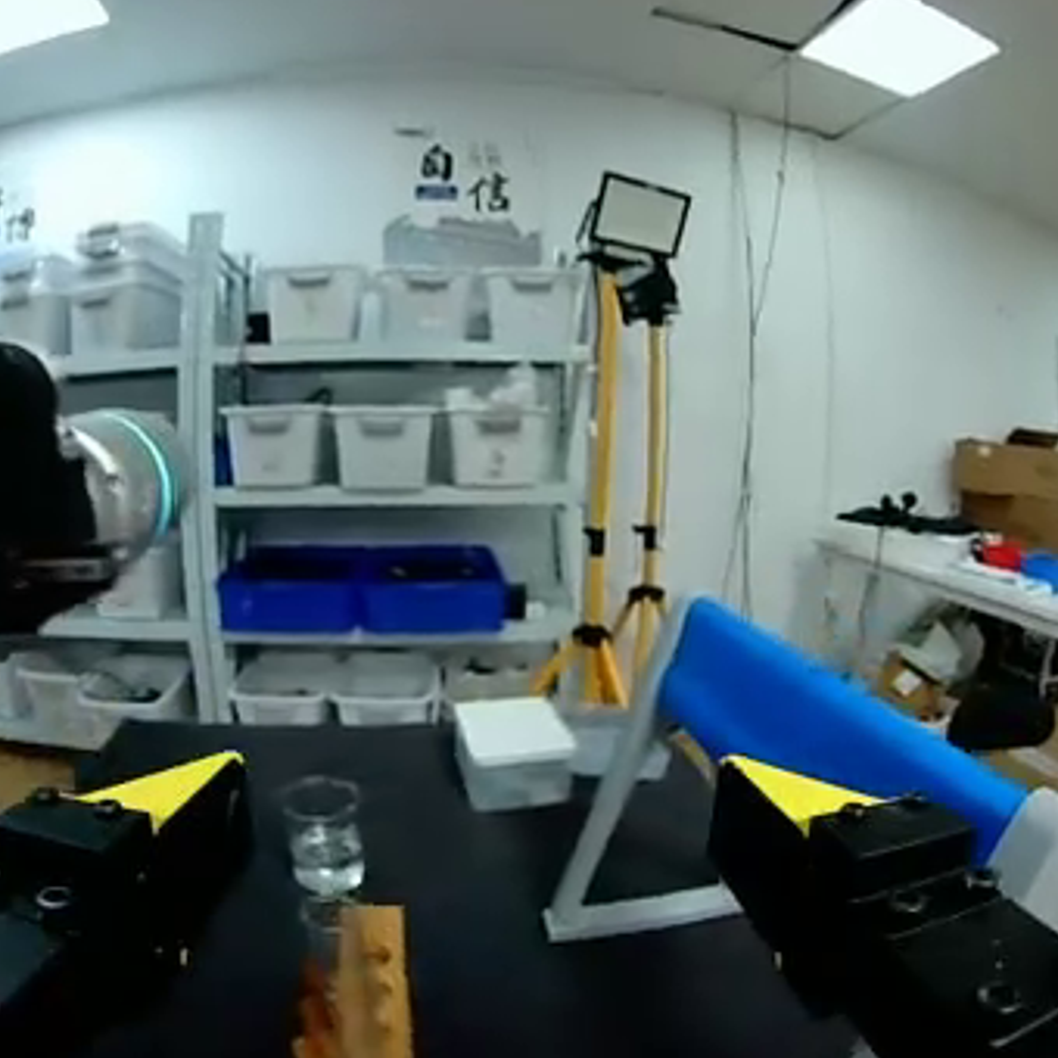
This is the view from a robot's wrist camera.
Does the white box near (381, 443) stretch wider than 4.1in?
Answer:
Yes
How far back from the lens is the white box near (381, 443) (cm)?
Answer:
175.7cm
